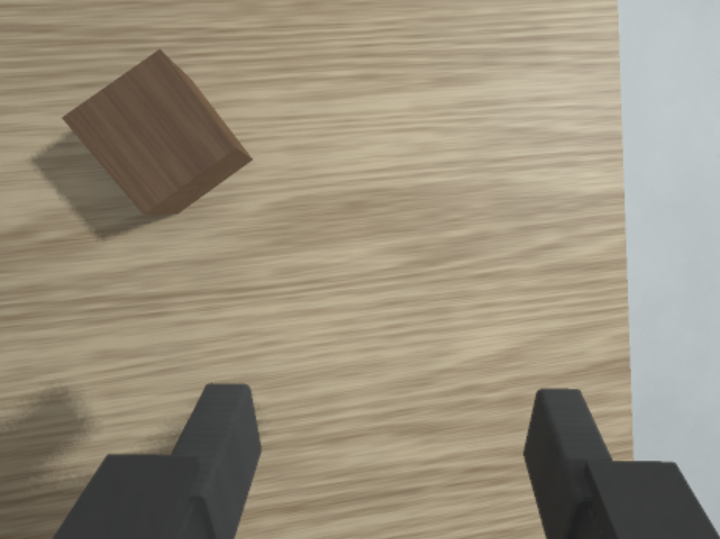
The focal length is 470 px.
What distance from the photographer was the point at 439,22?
229 mm

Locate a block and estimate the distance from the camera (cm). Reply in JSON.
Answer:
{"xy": [158, 136], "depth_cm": 18.6}

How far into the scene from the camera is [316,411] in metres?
0.249

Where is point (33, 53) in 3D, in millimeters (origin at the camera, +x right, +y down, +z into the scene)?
(-141, -94, 220)

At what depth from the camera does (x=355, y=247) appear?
240 millimetres

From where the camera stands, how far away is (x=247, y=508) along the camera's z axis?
253 millimetres

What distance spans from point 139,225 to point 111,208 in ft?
0.046

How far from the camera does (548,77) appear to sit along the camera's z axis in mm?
236

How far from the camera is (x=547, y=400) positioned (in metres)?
0.106

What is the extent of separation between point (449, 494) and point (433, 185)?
171 millimetres

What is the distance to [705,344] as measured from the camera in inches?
10.28

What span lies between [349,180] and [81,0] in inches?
5.46

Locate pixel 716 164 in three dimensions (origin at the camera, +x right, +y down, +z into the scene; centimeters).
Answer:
(20.1, -5.9, 24.8)

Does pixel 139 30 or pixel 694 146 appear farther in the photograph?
pixel 694 146

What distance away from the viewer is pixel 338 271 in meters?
0.241

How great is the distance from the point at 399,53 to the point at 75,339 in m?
0.207
